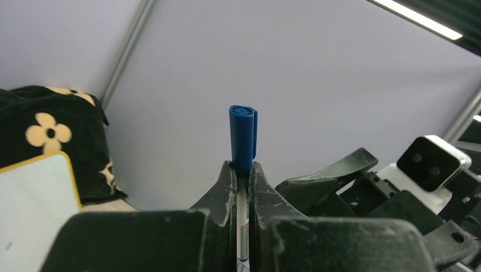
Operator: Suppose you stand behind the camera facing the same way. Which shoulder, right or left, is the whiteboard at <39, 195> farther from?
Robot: right
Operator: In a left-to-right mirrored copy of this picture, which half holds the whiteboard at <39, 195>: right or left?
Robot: right
